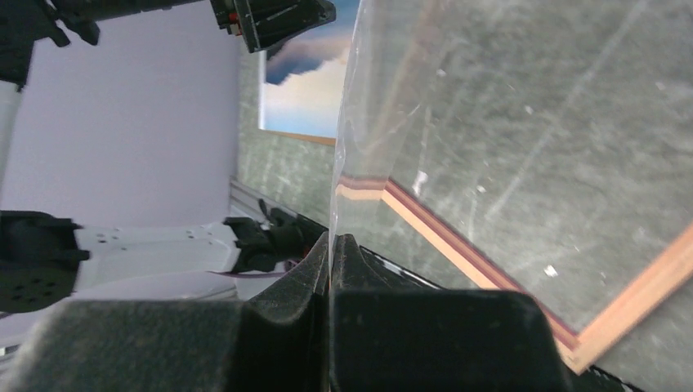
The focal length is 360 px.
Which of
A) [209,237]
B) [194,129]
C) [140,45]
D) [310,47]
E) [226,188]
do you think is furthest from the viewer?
[226,188]

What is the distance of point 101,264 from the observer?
1.328 feet

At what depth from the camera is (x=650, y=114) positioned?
27.9 centimetres

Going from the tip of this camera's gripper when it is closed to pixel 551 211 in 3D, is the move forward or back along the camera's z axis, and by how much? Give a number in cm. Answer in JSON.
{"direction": "forward", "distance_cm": 19.2}

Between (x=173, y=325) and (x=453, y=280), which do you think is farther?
(x=453, y=280)

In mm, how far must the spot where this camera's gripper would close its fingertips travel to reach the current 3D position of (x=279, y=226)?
505

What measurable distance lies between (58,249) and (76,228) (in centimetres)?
4.2

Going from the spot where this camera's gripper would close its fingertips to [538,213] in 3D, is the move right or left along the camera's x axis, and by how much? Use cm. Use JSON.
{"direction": "right", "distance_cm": 19.0}

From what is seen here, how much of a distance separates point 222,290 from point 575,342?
2.610 feet

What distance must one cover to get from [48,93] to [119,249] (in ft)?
1.17

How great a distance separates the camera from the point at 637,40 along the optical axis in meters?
0.28

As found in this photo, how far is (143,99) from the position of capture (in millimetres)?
673

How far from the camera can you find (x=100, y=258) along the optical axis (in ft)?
1.32

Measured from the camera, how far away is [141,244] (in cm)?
44.3

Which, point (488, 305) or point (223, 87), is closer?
point (488, 305)

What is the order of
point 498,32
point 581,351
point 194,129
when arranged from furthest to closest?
1. point 194,129
2. point 498,32
3. point 581,351

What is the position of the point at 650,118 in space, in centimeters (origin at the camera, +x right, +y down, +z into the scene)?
(23.7, -6.1, 27.9)

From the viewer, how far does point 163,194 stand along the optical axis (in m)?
0.75

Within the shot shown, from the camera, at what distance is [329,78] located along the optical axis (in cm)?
54.9

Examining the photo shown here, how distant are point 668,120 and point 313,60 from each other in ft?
1.51

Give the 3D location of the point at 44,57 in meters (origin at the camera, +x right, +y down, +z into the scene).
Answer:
(-0.493, -0.219, 0.560)

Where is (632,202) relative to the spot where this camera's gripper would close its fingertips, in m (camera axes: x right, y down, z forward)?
(0.240, -0.012, 0.145)

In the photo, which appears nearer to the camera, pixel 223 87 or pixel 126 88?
pixel 126 88

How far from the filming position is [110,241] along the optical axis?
420mm

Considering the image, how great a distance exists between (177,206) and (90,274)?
1.299 feet

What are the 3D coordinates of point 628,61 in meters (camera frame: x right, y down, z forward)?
(0.225, -0.108, 0.286)

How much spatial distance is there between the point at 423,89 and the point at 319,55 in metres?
0.21
